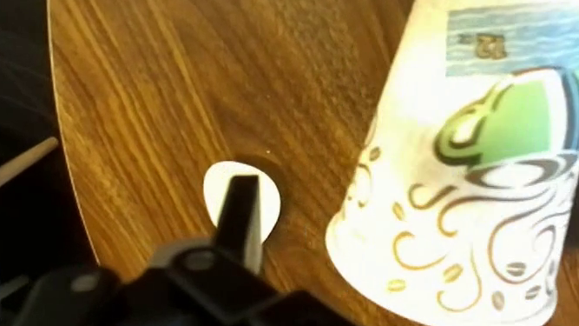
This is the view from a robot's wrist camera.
Between pixel (246, 309) and pixel (487, 151), the nearer to the camera turns out to be pixel (246, 309).
distance from pixel (542, 16) to pixel (109, 156) is roughly 21.5 centimetres
Pixel (532, 113) has a depth from the camera of 18.9 centimetres.
